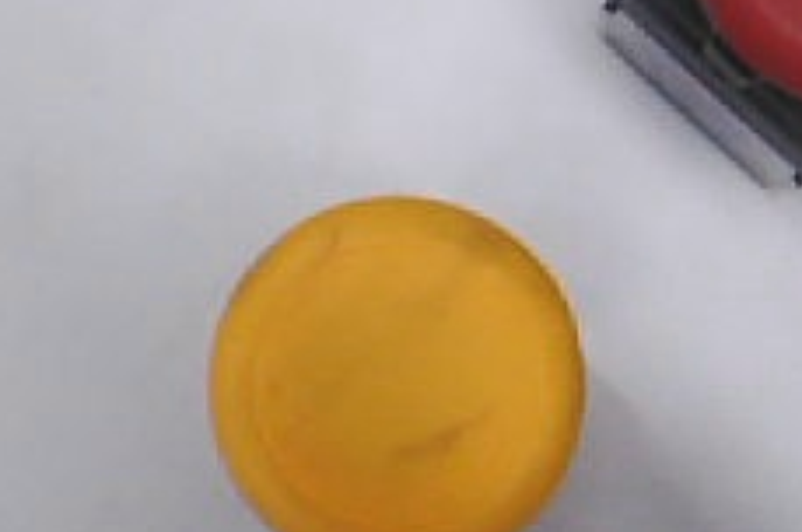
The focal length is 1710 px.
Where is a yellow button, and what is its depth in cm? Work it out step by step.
Location: (401, 355)
Edges: (211, 385), (583, 385)
Apparent size = 583 − 211 = 372 px
Physical size ≈ 3.7 cm
Distance = focal length × physical size / apparent size = 1710 × 3.7 / 372 = 17.0 cm
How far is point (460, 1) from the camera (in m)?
0.248
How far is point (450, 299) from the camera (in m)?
0.172
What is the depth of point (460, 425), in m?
0.171
